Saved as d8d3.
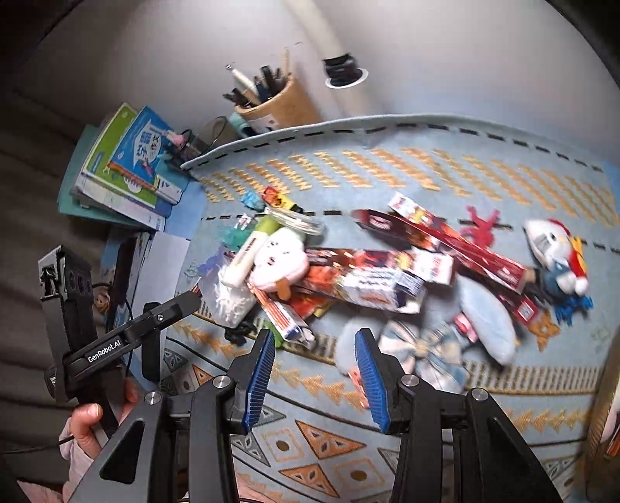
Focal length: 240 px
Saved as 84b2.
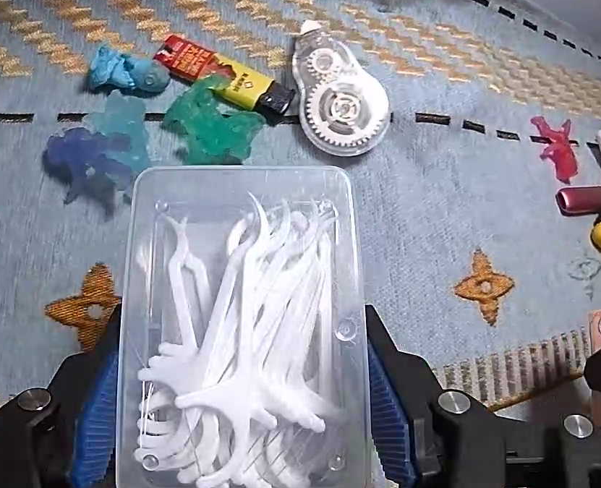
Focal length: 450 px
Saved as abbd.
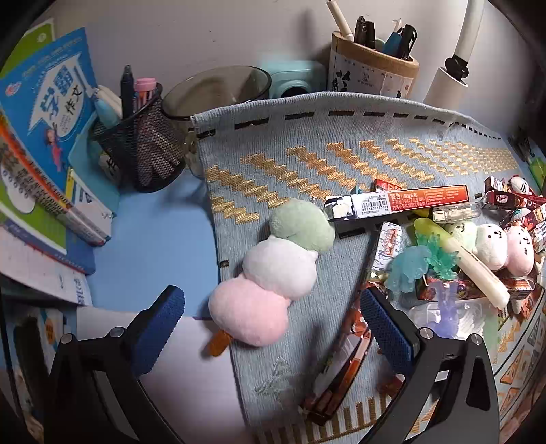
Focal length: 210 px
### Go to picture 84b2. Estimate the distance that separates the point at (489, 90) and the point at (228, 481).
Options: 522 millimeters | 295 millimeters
295 millimeters

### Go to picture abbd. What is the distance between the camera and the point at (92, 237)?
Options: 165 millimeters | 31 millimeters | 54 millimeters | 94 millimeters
165 millimeters

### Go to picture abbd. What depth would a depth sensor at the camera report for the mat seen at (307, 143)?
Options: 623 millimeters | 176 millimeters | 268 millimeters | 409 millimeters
176 millimeters

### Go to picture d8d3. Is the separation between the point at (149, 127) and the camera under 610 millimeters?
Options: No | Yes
Yes

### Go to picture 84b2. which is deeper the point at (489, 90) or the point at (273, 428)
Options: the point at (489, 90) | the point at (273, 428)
the point at (489, 90)

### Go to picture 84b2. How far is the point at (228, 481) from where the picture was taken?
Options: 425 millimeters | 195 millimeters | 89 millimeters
89 millimeters

